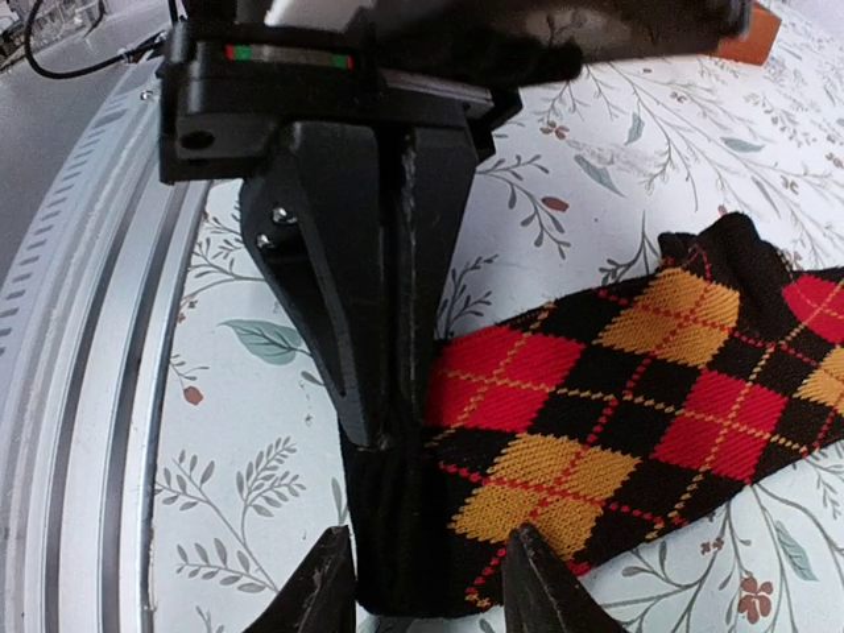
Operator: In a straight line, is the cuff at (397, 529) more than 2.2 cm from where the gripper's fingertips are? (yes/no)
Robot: no
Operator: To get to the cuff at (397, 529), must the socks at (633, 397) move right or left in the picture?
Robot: left
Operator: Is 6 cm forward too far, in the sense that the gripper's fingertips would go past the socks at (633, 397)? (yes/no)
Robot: yes
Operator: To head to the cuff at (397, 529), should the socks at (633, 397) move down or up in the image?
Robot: down
